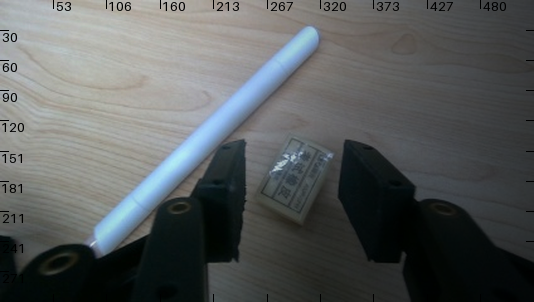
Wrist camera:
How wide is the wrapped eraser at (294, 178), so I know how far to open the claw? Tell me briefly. Around 0.021 m, I'd say.
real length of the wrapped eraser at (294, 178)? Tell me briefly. 0.032 m end to end.
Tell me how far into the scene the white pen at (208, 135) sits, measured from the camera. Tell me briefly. Roughly 0.125 m.
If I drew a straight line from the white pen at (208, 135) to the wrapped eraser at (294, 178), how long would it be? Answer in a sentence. It comes to 0.044 m.
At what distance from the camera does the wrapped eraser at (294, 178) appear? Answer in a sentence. It's about 0.111 m away.
